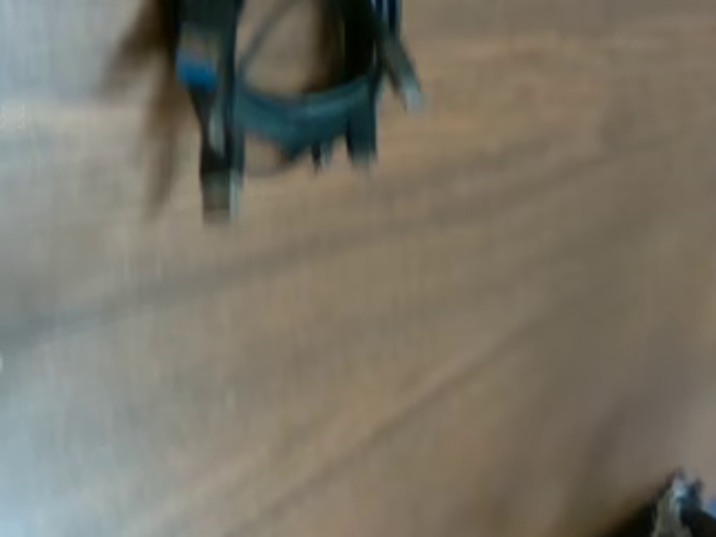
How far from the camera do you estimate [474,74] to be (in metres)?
0.364

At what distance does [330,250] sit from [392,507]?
0.499 ft

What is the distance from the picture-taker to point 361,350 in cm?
34.8

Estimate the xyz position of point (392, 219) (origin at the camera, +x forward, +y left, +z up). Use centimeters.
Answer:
(34.5, -1.6, 2.3)

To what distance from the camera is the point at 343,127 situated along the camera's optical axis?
28.9cm

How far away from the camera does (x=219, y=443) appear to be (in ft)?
0.993

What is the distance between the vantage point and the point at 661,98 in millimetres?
486

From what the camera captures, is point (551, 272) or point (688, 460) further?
point (688, 460)

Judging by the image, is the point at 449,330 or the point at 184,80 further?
the point at 449,330

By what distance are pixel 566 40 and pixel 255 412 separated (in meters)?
0.266

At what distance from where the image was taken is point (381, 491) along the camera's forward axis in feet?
1.236

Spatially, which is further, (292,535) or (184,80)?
(292,535)

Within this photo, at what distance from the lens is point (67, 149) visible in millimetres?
239

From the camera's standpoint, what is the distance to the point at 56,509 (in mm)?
259

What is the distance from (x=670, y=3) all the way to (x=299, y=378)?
1.139 feet

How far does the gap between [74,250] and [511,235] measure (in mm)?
245

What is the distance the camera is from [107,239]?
0.254 meters

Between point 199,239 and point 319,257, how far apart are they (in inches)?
2.38

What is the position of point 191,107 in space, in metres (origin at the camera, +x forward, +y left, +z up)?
(0.265, 0.062, 0.060)

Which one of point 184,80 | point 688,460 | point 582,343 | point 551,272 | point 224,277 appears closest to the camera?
point 184,80

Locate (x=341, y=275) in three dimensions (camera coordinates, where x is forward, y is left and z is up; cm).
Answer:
(33.0, 0.8, -0.3)

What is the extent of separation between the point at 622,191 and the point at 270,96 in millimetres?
289

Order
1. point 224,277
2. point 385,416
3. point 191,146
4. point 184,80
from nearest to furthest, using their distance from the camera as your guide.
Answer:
1. point 184,80
2. point 191,146
3. point 224,277
4. point 385,416
